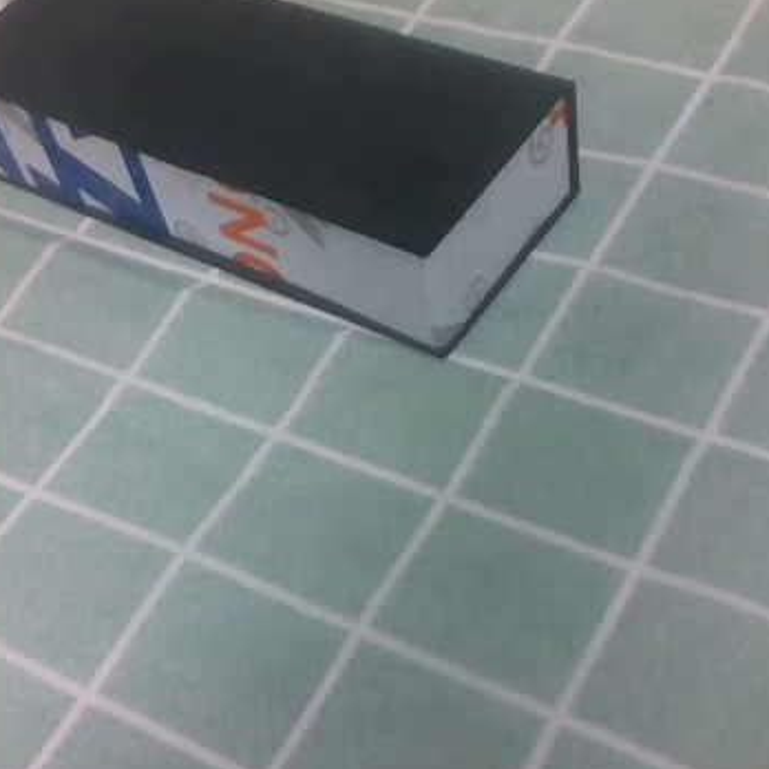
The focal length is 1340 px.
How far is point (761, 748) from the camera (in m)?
0.270
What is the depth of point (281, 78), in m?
0.365
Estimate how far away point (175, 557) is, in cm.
32.2
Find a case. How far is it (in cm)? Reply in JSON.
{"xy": [253, 96], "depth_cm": 36.2}
